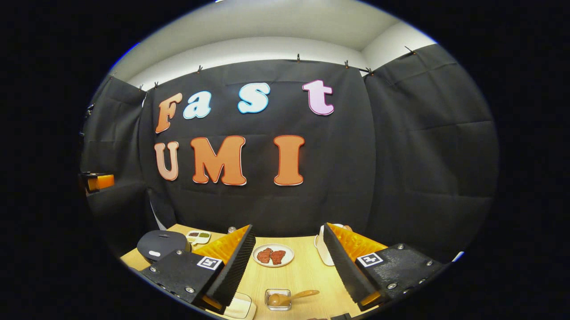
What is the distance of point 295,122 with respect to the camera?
2.559 feet

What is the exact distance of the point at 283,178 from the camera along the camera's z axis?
0.790 metres

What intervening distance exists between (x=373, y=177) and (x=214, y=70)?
4.508 ft

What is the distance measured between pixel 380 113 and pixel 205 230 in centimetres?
151.0

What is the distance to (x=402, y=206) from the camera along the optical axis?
1.771 ft

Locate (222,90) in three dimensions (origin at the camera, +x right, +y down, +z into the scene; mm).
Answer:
(-402, -527, 730)

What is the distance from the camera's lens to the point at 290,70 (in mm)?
746

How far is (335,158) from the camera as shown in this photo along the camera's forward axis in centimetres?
79.2

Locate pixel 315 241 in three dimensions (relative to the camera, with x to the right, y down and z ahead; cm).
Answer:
(16.6, 50.0, 67.8)

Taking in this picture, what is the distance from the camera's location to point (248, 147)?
0.765 meters

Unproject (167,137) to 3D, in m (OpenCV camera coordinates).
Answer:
(-0.834, -0.210, 0.726)

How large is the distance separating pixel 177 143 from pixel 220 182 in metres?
0.428

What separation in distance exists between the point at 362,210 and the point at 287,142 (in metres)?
0.704

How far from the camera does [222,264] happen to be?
6.2cm

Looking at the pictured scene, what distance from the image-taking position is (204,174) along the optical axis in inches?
29.71

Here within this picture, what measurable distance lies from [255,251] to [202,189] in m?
0.524

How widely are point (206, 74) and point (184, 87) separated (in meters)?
0.209

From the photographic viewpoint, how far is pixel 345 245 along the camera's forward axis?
3.63 inches
